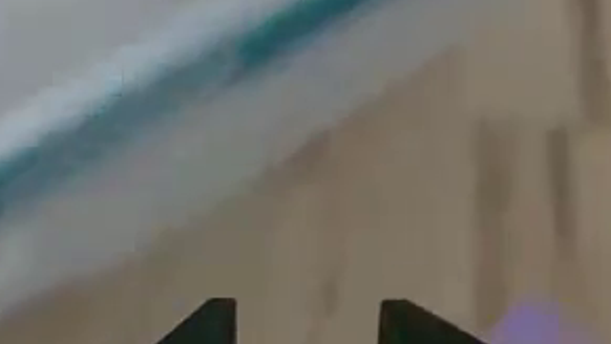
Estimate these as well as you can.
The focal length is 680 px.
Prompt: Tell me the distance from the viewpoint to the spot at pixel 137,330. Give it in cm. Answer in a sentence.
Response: The distance from the camera to the spot at pixel 137,330 is 16.6 cm.

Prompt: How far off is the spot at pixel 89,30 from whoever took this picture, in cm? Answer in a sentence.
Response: In camera coordinates, the spot at pixel 89,30 has a depth of 21.8 cm.

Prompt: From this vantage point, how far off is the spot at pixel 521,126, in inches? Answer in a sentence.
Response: The z-distance from the camera to the spot at pixel 521,126 is 8.6 in.

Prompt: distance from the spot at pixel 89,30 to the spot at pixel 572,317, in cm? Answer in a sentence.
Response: The straight-line distance between the spot at pixel 89,30 and the spot at pixel 572,317 is 16.7 cm.

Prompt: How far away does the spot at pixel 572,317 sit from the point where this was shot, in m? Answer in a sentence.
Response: The spot at pixel 572,317 is at a depth of 0.184 m.

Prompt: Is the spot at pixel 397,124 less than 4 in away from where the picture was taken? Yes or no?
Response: no

